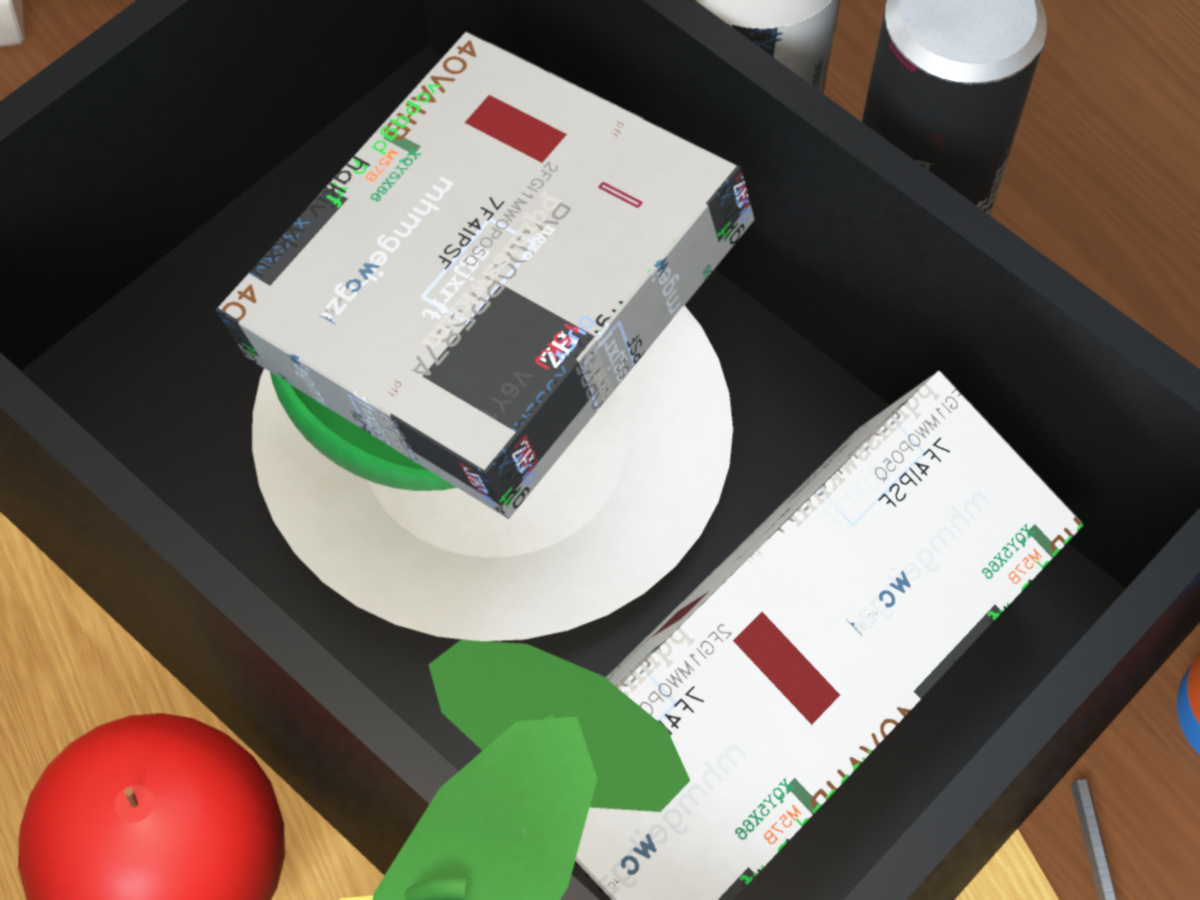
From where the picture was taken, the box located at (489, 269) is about 71.3 centimeters away.
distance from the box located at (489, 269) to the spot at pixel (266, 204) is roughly 17.2 centimeters
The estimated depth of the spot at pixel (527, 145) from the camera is 73.4 centimeters.
